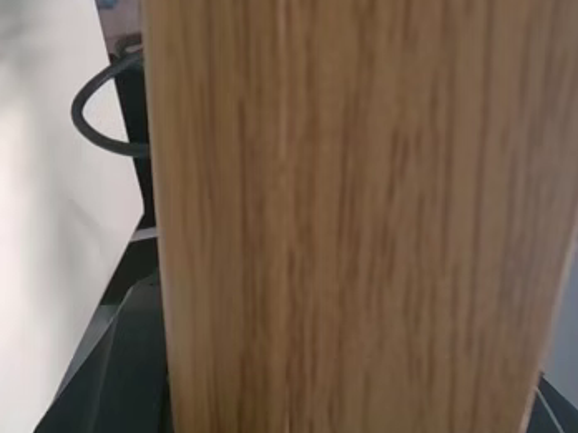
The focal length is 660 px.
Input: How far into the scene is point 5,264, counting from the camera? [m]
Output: 0.33 m.
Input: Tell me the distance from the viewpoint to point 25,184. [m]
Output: 0.38 m.
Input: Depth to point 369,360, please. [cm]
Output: 5 cm.
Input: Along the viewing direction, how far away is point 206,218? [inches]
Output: 2 in.
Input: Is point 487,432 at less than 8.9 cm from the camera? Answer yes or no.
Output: Yes.
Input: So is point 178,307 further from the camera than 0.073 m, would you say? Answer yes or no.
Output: No.
